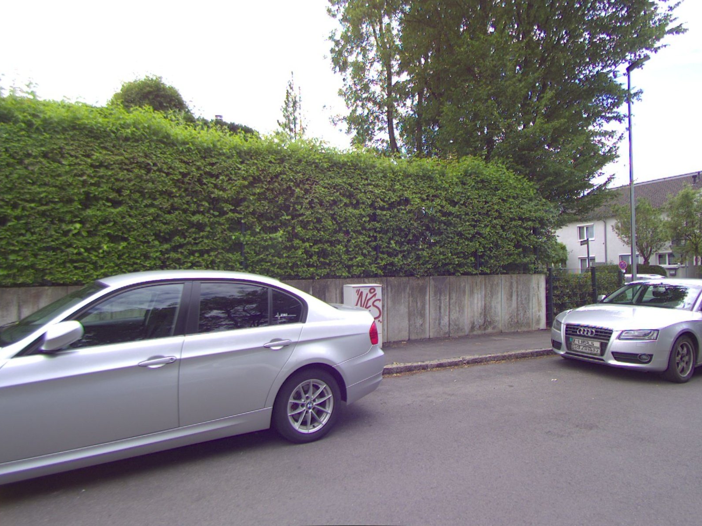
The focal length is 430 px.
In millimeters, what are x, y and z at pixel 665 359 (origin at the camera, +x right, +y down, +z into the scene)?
(4270, 1257, 5802)

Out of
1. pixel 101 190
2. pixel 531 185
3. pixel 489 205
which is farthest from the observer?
pixel 531 185

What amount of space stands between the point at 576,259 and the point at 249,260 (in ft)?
130

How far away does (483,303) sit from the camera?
9.27 m

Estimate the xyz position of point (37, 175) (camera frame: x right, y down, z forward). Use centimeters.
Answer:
(-399, -108, 556)

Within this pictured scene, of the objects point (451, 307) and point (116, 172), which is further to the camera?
point (451, 307)

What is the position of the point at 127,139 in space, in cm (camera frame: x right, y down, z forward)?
(-322, -171, 629)

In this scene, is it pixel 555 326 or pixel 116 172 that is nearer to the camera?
pixel 116 172

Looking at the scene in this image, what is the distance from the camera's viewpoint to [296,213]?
8388mm

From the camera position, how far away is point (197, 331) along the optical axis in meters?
4.77

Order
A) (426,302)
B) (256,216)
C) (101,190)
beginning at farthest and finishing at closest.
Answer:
(426,302), (256,216), (101,190)

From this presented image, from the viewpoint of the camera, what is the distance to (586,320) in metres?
6.35

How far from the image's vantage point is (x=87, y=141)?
5.97m

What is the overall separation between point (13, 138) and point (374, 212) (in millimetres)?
5330

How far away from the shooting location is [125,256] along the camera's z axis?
6.03m

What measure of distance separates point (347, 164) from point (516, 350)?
4.43 m

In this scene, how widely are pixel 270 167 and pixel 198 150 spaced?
3.81ft

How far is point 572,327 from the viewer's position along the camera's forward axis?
21.5 feet

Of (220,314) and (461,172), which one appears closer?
(220,314)

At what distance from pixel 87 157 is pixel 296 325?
421 centimetres

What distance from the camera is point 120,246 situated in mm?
5964

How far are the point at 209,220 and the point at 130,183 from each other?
4.23 ft

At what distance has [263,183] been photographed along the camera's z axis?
7.15m
